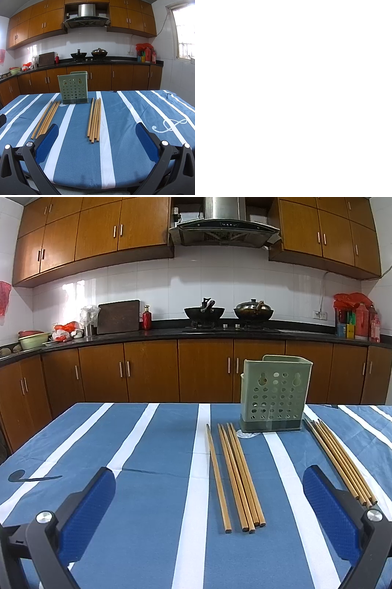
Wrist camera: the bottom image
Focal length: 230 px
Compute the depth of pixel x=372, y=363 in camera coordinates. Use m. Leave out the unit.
1.46
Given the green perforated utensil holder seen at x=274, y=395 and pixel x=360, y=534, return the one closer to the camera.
pixel x=360, y=534
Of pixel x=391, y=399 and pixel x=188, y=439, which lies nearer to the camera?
pixel x=188, y=439
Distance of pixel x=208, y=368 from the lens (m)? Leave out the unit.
1.51
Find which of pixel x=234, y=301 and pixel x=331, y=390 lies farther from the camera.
pixel x=234, y=301
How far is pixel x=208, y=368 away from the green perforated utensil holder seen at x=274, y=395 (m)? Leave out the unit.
1.13
